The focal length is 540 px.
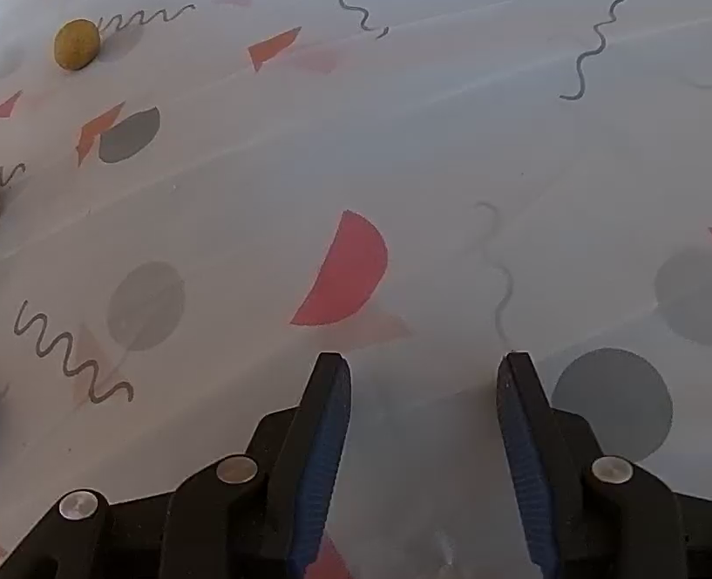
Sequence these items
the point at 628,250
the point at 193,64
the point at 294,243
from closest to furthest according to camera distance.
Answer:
the point at 628,250 < the point at 294,243 < the point at 193,64

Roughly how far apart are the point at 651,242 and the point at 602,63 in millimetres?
75

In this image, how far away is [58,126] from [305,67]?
4.95 inches

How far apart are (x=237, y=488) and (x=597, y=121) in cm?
14.9

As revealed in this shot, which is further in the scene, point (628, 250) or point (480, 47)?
point (480, 47)

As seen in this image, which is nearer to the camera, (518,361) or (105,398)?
(518,361)

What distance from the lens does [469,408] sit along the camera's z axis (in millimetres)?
126

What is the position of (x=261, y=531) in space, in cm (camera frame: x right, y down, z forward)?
(-1.5, 3.6, 7.4)

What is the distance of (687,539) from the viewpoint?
0.208 feet

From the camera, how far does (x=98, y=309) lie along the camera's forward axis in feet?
0.540

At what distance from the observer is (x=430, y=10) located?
19.5cm

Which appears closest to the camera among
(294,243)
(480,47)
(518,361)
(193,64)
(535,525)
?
(535,525)

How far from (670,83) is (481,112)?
7.1 centimetres

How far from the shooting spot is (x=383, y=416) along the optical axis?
12.9cm

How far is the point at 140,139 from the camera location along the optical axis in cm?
19.8

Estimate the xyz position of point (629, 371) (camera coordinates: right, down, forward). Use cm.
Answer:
(6.7, 2.2, 12.0)

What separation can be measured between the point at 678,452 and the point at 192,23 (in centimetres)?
26.3

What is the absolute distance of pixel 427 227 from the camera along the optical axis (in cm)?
15.1

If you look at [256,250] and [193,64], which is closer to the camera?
[256,250]

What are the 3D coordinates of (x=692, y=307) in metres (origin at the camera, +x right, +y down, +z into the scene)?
(0.089, 0.007, 0.122)

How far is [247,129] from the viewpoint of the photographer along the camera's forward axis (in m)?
0.186

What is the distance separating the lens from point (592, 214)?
0.464 feet

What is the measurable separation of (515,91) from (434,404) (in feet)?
0.356
